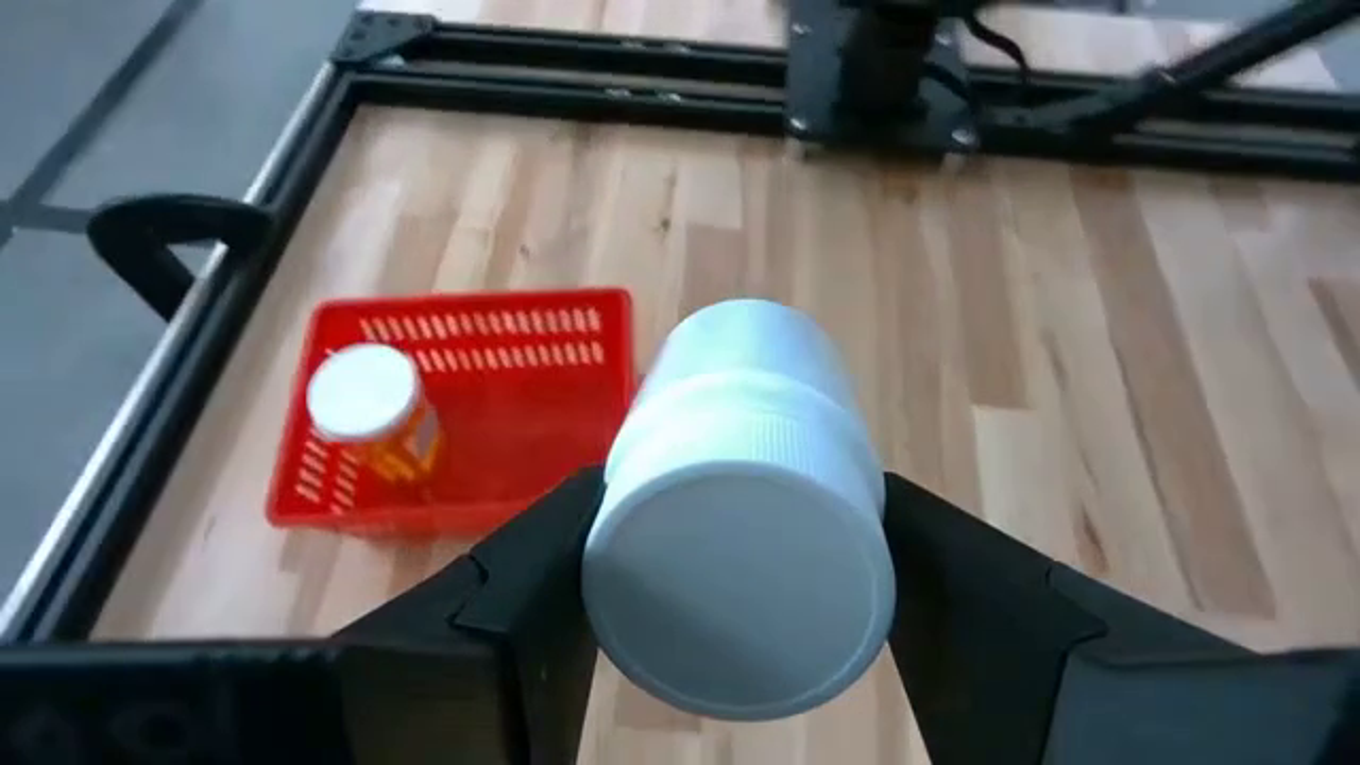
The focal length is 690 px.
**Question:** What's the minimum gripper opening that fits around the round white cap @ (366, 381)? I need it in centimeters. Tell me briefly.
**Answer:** 4.6 cm or so.

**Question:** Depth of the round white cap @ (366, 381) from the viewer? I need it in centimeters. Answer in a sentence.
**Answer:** The camera is 29.1 cm from the round white cap @ (366, 381).

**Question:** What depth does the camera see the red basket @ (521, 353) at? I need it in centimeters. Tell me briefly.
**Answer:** 35.9 cm or so.

